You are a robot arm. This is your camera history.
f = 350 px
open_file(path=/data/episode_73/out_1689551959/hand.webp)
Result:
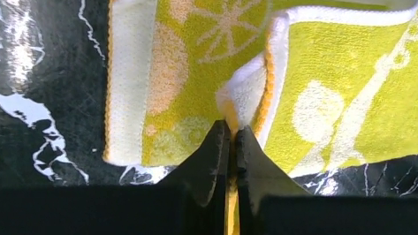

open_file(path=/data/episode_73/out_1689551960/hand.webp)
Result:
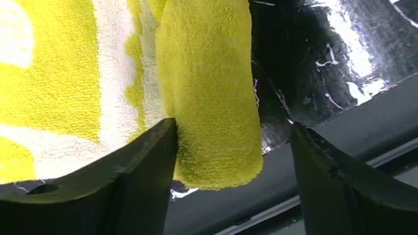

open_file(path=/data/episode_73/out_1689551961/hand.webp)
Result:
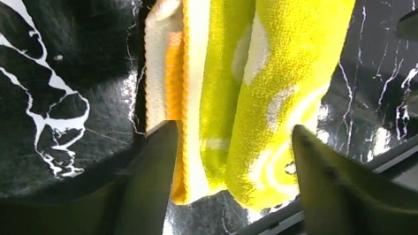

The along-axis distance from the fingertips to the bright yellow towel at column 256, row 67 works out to 1.2 inches.
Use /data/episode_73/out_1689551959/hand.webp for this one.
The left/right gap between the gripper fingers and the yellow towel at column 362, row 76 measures 2.9 inches to the right.
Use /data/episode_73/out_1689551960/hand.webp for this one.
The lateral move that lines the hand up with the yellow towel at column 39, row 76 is 3.8 inches to the left.
